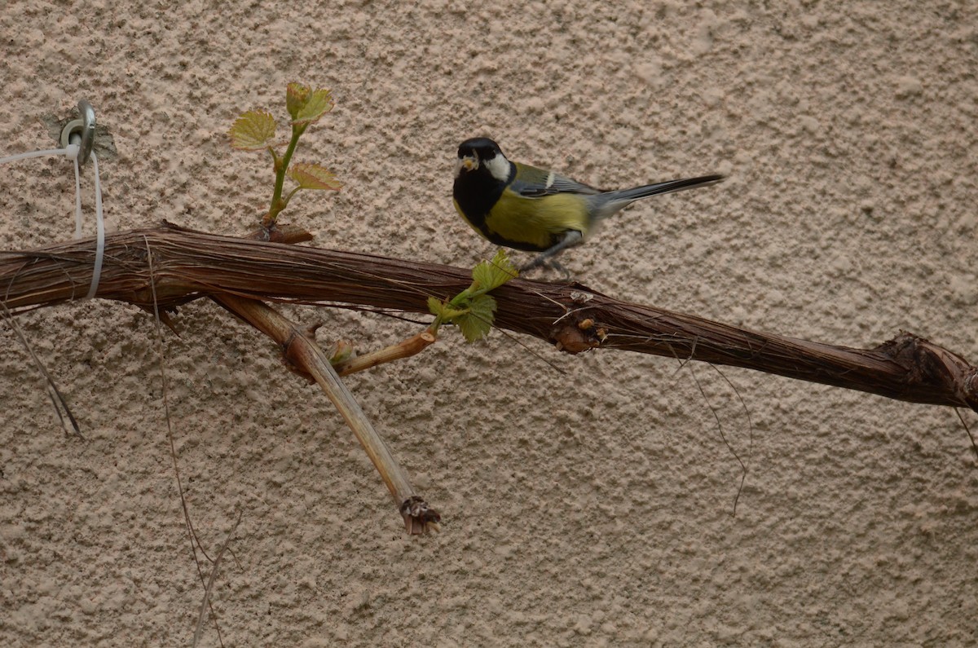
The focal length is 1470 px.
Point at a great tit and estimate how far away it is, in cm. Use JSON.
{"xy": [537, 201], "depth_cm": 77.0}
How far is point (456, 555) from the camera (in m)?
0.77
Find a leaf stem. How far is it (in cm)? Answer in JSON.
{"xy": [282, 175], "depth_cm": 68.9}
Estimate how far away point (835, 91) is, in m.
0.85
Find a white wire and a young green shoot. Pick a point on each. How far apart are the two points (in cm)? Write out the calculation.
White wire: pixel (97, 231), depth ≈ 71.2 cm
Young green shoot: pixel (282, 165), depth ≈ 68.8 cm
Offset in the image plane ≈ 9.8 cm
Depth offset = 71.2 − 68.8 = 2.4 cm
Straight-line distance = √(offset in the image plane² + depth offset²) = √(9.8² + 2.4²) = 10.1 cm
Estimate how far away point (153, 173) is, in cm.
75.2
